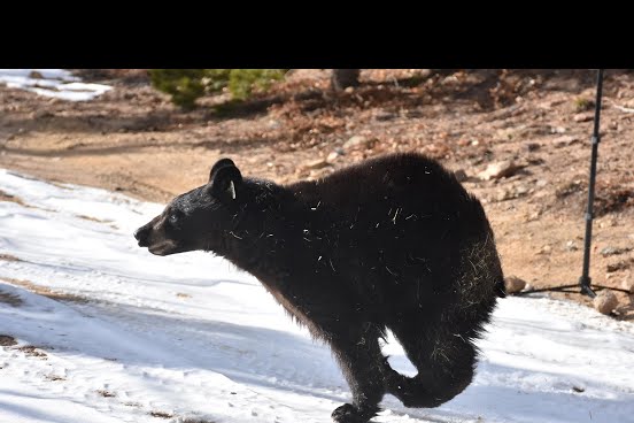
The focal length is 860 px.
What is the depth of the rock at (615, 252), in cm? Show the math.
Endpoints: (599, 253), (628, 248)
Real size ≈ 32.1 cm
Apparent size = √((628 − 599)² + (253 − 248)²) = 29 px
Distance from the camera = focal length × real size ÷ apparent size = 860 × 32.1 ÷ 29 = 951.9 cm
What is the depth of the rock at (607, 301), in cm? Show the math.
Endpoints: (592, 302), (618, 302)
Real size ≈ 24.2 cm
Apparent size = 618 − 592 = 26 px
Distance from the camera = focal length × real size ÷ apparent size = 860 × 24.2 ÷ 26 = 800.5 cm
